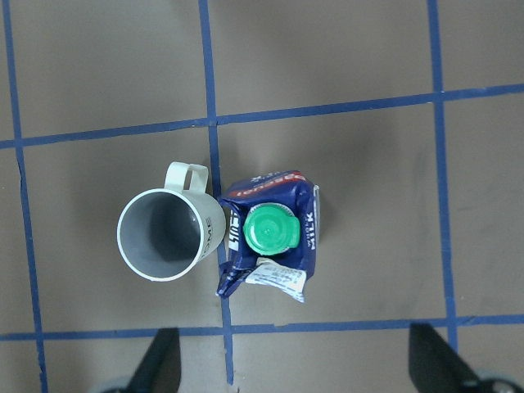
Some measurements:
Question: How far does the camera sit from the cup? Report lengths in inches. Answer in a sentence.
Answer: It's 17.0 inches away.

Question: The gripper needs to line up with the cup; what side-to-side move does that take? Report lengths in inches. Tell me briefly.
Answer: Around 4.6 inches to the left.

